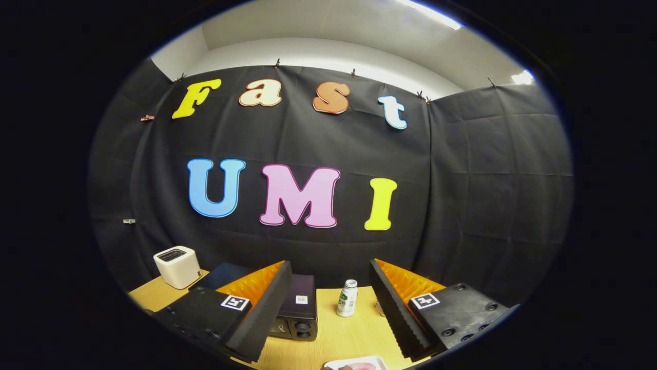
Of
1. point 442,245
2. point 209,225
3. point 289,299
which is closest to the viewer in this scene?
point 289,299

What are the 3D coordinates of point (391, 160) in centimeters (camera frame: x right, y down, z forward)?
(32.1, -19.5, 86.5)

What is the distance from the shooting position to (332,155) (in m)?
0.794

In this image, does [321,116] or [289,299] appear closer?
[289,299]

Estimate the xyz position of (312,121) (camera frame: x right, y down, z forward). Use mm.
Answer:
(-101, -404, 772)

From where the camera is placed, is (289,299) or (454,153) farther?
(454,153)

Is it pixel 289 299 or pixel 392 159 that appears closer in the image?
pixel 289 299

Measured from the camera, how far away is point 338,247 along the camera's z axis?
787 millimetres

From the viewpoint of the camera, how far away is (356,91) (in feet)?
2.720

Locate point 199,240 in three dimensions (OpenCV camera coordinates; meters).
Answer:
(-0.696, 0.289, 0.634)

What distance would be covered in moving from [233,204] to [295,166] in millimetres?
360

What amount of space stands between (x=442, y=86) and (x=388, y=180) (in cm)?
136.3

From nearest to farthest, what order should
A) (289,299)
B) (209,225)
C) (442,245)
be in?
(289,299), (209,225), (442,245)

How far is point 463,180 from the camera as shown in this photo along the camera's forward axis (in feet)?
2.489

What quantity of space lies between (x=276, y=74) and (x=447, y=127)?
115.1 cm

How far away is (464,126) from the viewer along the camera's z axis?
0.740 metres

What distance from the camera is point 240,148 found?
70.0 cm

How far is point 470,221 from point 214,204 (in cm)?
134.5

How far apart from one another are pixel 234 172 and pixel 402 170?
2.857 ft

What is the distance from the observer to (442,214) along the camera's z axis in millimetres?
852

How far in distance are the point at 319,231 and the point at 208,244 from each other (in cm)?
59.1

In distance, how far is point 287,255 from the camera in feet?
2.405

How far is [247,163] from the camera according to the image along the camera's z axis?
0.707 meters
